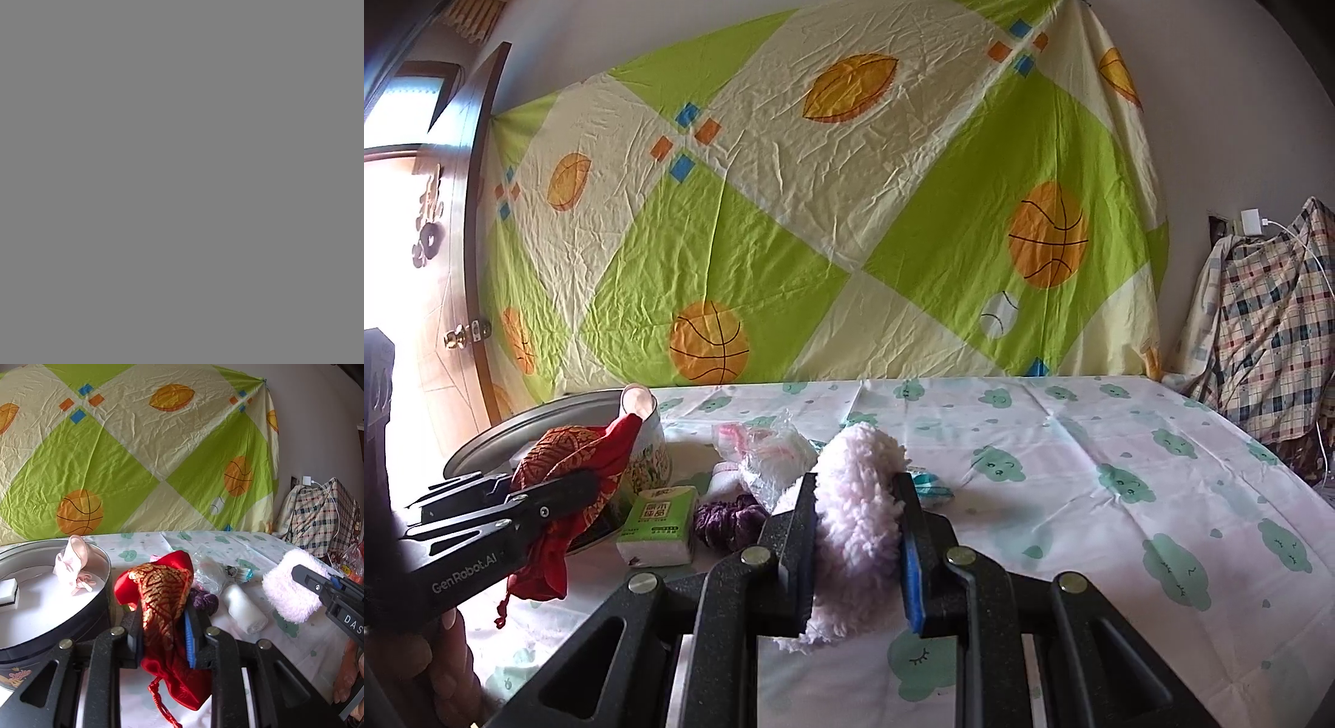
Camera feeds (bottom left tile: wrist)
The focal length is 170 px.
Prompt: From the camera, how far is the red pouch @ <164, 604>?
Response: The red pouch @ <164, 604> lies at roughly 9.2 centimeters from the camera.

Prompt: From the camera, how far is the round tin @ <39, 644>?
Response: The round tin @ <39, 644> lies at roughly 7.5 centimeters from the camera.

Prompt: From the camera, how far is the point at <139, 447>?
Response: The point at <139, 447> lies at roughly 41.8 centimeters from the camera.

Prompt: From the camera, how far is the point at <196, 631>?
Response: The point at <196, 631> lies at roughly 7.9 centimeters from the camera.

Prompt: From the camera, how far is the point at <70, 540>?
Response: The point at <70, 540> lies at roughly 22.4 centimeters from the camera.

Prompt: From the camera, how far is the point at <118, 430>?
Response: The point at <118, 430> lies at roughly 37.4 centimeters from the camera.

